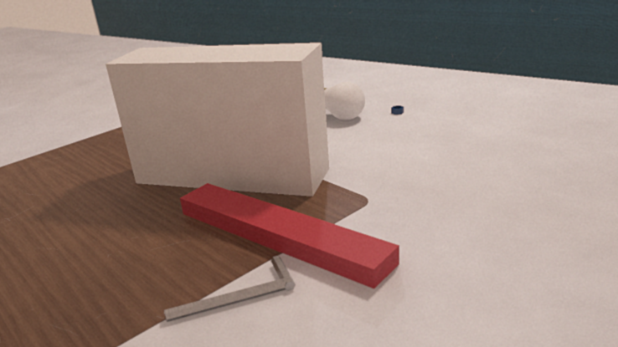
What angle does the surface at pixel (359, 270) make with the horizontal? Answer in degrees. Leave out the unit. 90
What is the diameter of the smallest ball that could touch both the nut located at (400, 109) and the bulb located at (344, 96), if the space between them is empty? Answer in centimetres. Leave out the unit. 2.4
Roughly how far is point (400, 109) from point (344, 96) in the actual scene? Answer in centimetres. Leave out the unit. 5.2
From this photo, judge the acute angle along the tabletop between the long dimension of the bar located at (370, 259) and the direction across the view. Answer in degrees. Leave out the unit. 37
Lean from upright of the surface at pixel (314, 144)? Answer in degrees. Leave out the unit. 0
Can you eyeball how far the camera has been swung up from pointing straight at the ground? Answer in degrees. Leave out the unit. 64
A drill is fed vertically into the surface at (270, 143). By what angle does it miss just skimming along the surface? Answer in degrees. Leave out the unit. 0
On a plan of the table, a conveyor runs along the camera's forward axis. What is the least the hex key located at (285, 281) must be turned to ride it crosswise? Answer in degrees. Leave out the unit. 20
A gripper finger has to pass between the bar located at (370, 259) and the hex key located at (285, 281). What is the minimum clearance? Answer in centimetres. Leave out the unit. 0.7
